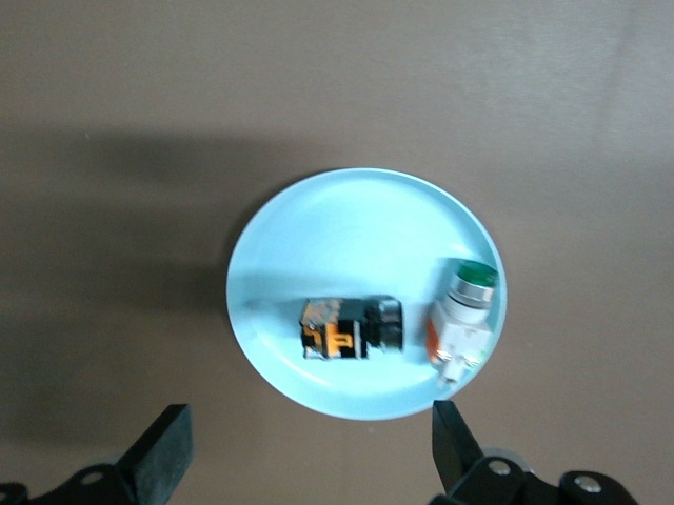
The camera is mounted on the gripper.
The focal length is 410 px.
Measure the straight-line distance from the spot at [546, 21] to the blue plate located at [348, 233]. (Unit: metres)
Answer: 0.163 m
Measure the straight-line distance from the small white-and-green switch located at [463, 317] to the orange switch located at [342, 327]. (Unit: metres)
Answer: 0.076 m
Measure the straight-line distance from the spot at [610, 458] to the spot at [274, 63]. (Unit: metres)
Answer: 0.382 m
